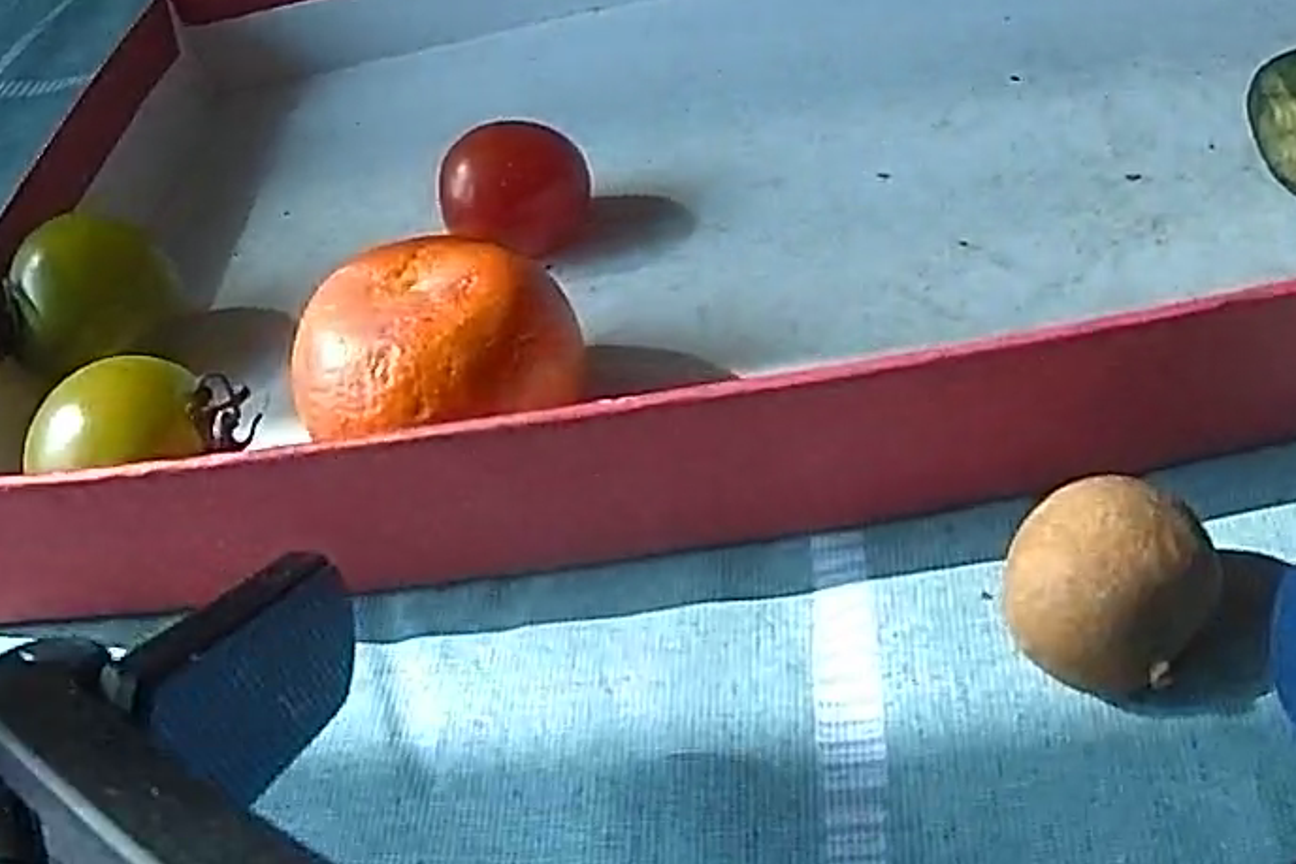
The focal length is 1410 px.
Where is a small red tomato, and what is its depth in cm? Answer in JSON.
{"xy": [511, 191], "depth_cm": 24.3}
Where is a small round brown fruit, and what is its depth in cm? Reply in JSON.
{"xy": [1108, 590], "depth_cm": 15.2}
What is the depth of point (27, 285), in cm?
22.6
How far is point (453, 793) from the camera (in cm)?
16.4
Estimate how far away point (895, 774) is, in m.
0.157
